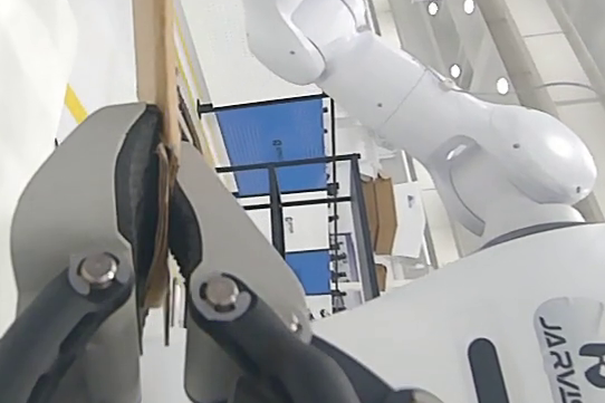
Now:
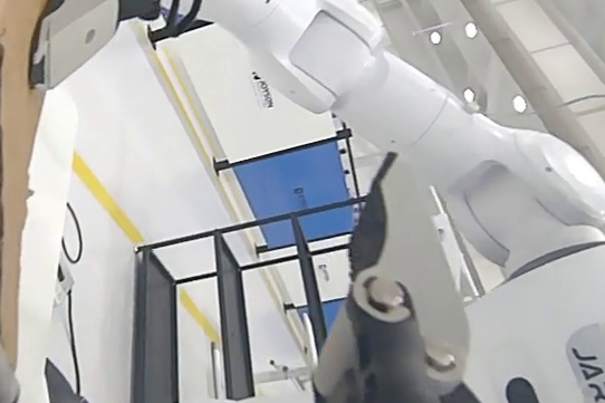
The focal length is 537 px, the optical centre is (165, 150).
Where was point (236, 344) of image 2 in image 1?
hidden
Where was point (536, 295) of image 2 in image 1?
[510, 264]
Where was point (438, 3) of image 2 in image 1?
out of view
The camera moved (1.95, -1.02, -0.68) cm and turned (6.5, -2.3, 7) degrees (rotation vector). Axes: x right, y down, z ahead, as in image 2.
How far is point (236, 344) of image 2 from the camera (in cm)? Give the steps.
In image 1: hidden, so can't triangulate
Estimated depth ≈ 209.6 cm
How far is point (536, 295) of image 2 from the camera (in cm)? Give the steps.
In image 1: (510, 264)
Lens distortion: too large to triangulate
Estimated depth ≈ 42.9 cm
